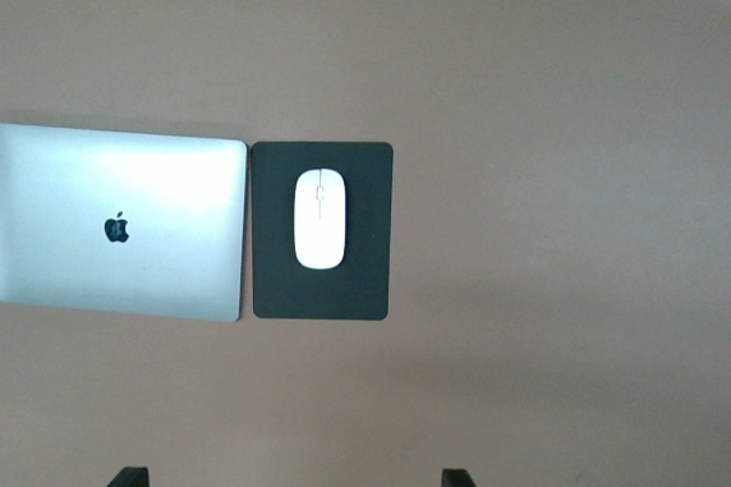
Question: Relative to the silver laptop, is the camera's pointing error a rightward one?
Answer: Yes

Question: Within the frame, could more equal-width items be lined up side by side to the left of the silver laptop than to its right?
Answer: No

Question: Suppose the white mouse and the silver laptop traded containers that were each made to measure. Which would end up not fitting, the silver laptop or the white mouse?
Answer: The silver laptop

